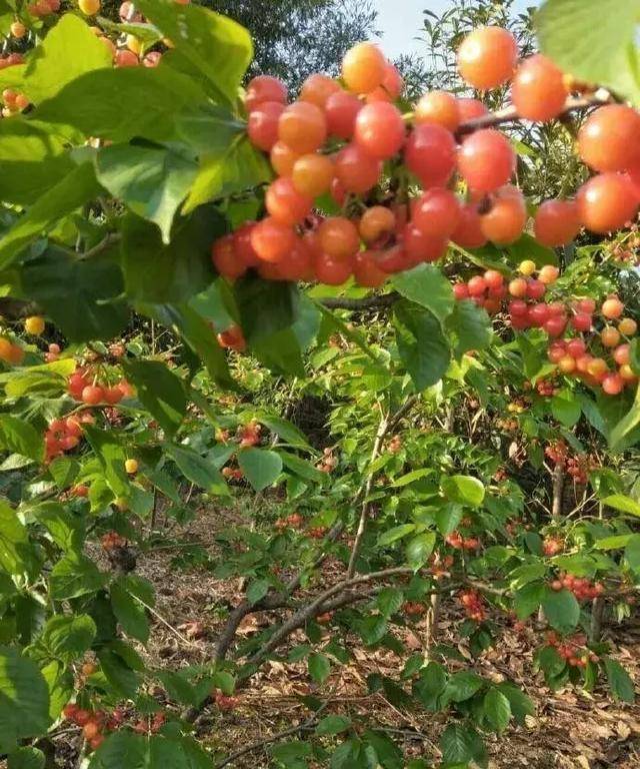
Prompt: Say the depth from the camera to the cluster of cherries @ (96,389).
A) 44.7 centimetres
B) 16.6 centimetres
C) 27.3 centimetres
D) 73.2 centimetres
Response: D) 73.2 centimetres

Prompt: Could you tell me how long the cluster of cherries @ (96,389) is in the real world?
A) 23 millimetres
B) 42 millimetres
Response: B) 42 millimetres

